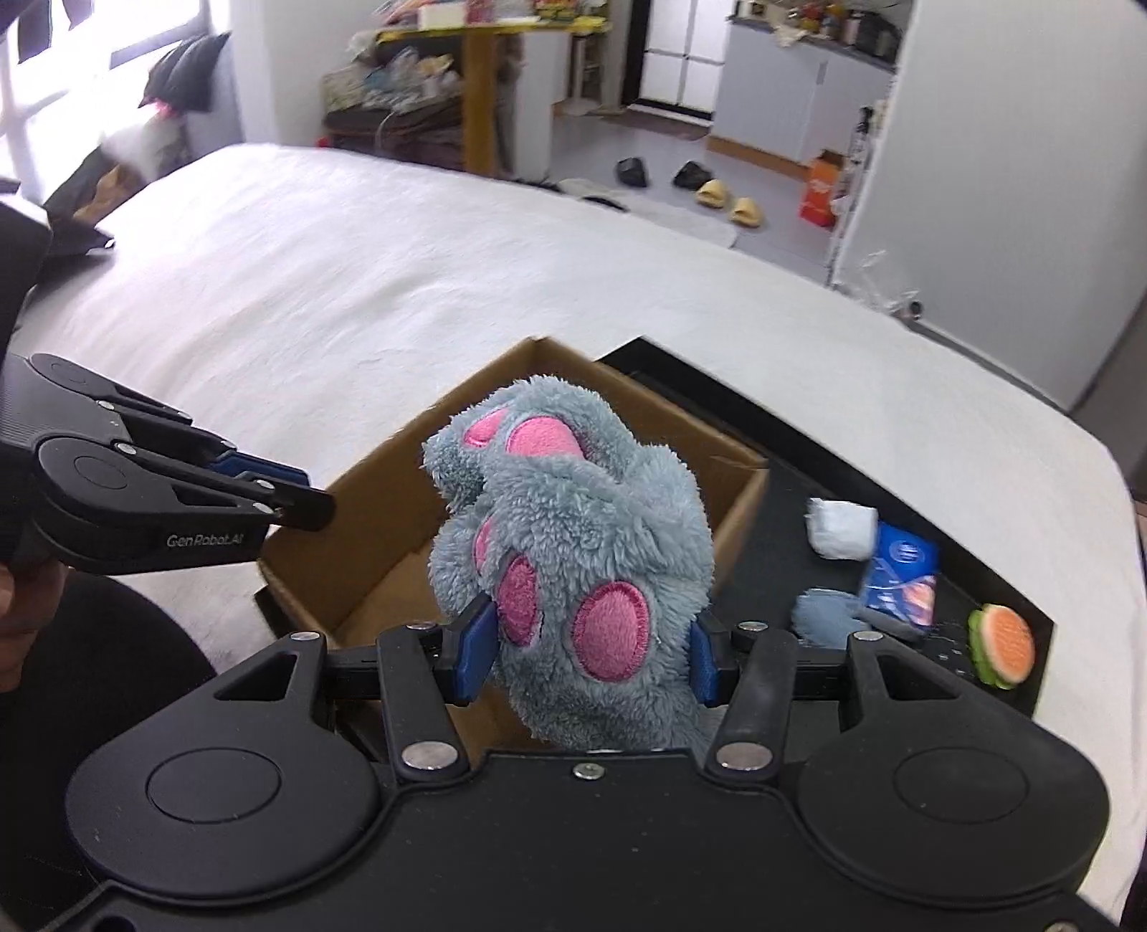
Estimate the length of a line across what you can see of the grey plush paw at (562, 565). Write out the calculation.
Real size ~ 7.3 cm
Opposite edges: (428, 566), (714, 564)
Size in the image = sqrt((714 - 428)**2 + (566 - 564)**2) = 286 px
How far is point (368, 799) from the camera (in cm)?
4.7
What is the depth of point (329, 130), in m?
1.21
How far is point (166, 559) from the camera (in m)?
0.11
